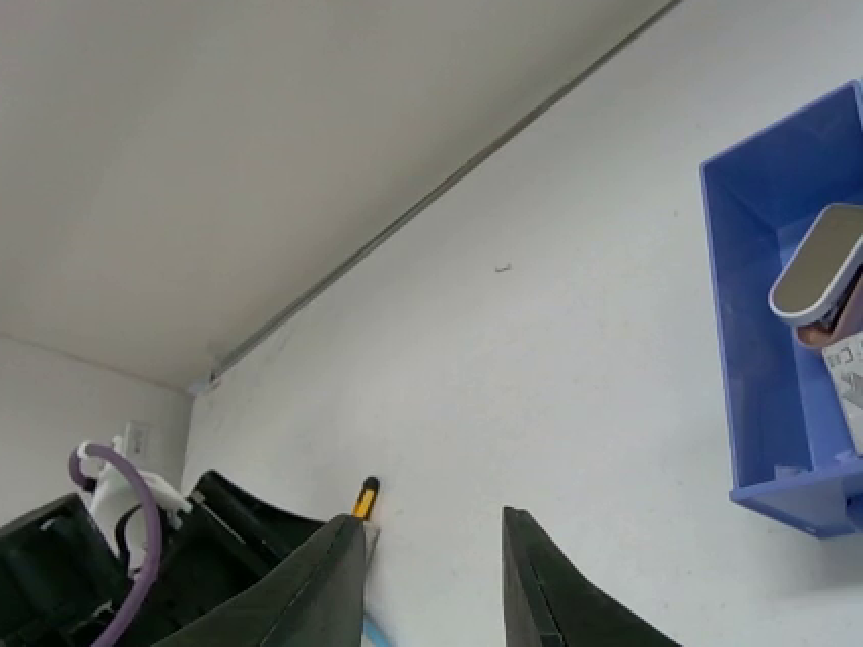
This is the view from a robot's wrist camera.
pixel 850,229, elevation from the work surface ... 3.8 cm.
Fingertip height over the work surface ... 24.9 cm.
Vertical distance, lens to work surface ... 34.2 cm.
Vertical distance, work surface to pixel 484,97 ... 2.3 cm.
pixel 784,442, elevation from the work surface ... 3.2 cm.
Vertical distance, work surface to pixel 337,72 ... 12.4 cm.
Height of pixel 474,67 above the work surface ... 4.9 cm.
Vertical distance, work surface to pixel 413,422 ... 0.0 cm.
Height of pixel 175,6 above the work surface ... 24.1 cm.
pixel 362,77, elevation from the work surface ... 10.7 cm.
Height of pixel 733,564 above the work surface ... 0.0 cm.
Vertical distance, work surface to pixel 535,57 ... 2.2 cm.
